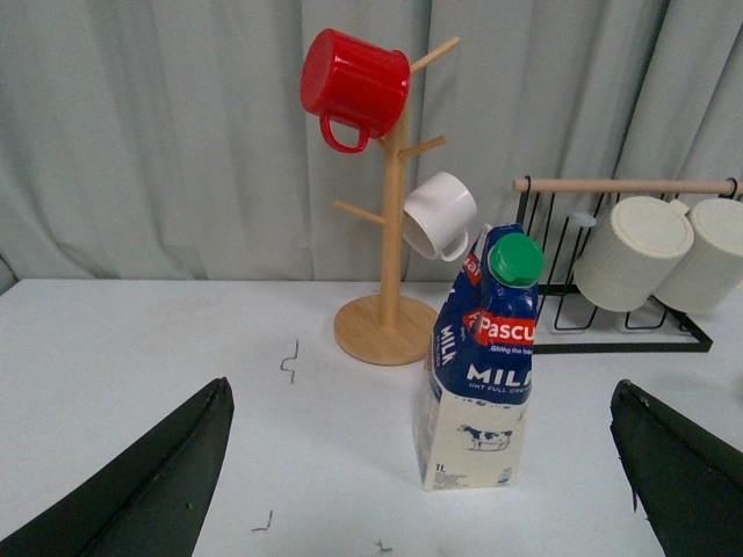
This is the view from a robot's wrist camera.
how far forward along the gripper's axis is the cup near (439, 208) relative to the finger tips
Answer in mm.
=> 364 mm.
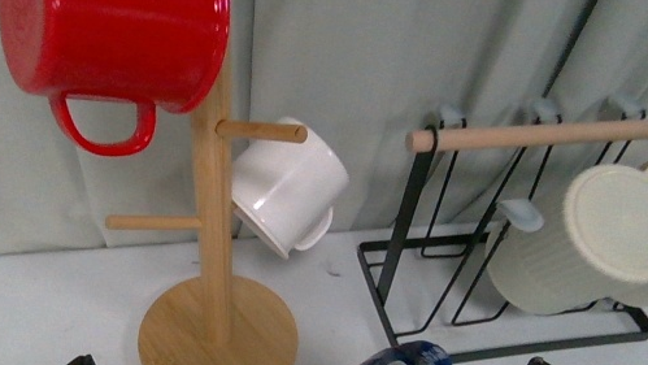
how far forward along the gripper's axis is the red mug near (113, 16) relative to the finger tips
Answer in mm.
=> 118 mm.
